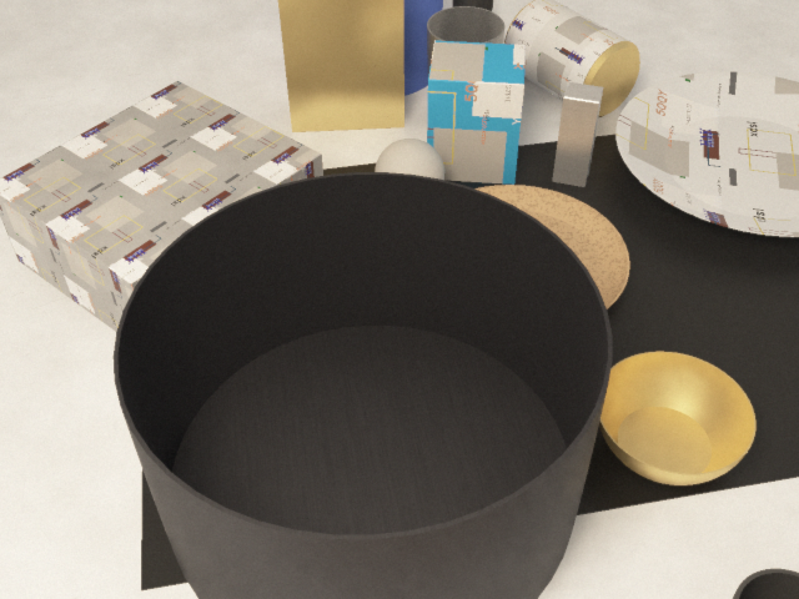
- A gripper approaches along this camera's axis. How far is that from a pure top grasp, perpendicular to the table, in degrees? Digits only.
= 45
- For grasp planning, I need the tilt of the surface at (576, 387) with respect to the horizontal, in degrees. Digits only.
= 90
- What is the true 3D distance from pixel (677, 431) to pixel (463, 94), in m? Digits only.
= 0.306
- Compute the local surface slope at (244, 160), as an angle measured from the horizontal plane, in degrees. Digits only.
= 0
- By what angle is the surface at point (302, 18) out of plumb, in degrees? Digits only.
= 0
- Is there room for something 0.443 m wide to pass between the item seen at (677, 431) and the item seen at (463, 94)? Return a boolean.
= false
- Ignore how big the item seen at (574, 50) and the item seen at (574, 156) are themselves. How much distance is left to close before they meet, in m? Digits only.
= 0.061
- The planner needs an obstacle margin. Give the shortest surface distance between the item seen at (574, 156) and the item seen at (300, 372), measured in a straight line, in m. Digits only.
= 0.201
